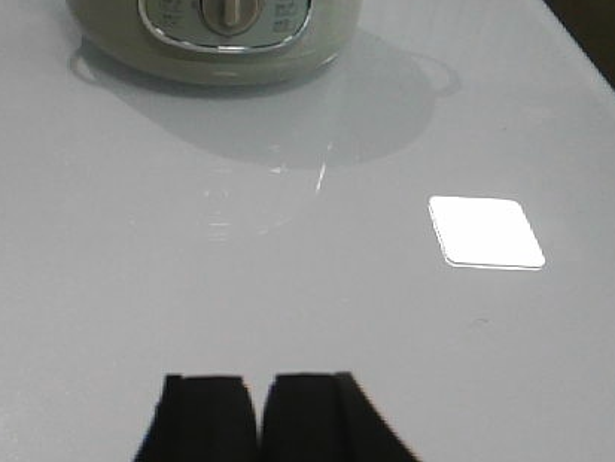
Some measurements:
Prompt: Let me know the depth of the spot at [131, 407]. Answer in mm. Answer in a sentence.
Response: From the lens, the spot at [131, 407] is about 348 millimetres away.

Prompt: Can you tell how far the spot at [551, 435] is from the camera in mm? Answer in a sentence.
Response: The range from the camera to the spot at [551, 435] is 375 millimetres.

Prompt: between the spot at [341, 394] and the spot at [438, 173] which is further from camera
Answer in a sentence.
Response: Of the spot at [341, 394] and the spot at [438, 173], the one sitting further away is the spot at [438, 173].

